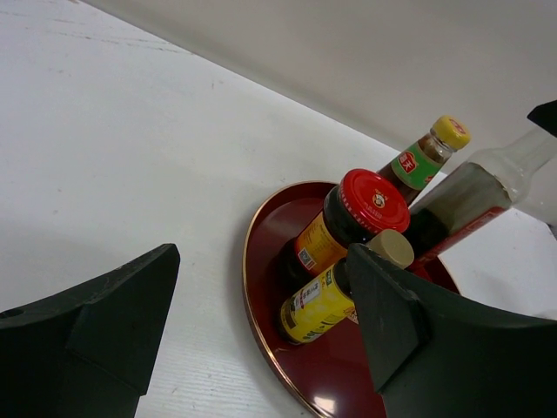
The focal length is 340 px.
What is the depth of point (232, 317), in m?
0.312
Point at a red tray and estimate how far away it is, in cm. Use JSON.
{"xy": [325, 372], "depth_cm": 31.5}
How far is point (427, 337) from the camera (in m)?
0.072
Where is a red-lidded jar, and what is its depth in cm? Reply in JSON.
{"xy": [362, 206], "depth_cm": 26.1}
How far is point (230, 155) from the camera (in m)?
0.439
